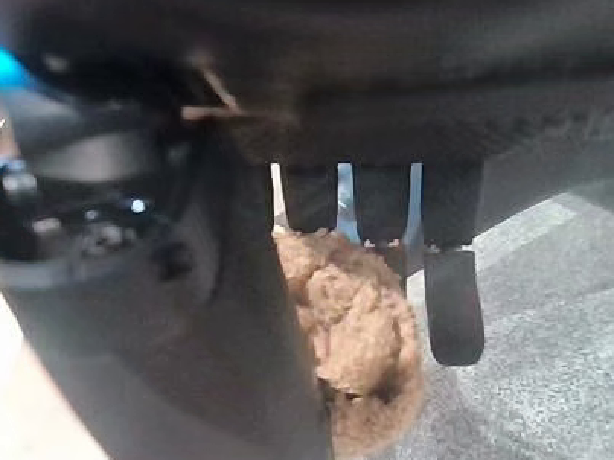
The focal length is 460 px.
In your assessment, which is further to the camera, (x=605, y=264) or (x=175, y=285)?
(x=605, y=264)

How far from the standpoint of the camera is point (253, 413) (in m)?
0.067

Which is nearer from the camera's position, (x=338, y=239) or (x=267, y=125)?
(x=267, y=125)

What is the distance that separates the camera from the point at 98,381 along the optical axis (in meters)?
0.059

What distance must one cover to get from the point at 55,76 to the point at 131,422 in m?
0.045

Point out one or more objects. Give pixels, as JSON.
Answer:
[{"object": "bunched cloth", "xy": [352, 338]}]

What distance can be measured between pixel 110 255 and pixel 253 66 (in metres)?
0.026

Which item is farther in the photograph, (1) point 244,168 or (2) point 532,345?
(2) point 532,345

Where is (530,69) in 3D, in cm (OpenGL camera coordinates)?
(2.5, 1.8, -5.3)

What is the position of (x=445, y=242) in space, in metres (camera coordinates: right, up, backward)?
(0.037, -0.003, -0.121)

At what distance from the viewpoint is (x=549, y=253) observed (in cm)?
55.2

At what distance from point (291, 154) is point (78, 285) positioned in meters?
0.033

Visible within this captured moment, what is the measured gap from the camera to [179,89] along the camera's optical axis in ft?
0.187

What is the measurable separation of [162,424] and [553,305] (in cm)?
54.5

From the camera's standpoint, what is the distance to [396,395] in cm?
10.0

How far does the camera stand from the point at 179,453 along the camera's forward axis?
67 millimetres

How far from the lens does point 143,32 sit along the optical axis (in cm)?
5.0

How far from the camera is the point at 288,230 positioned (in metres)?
0.128
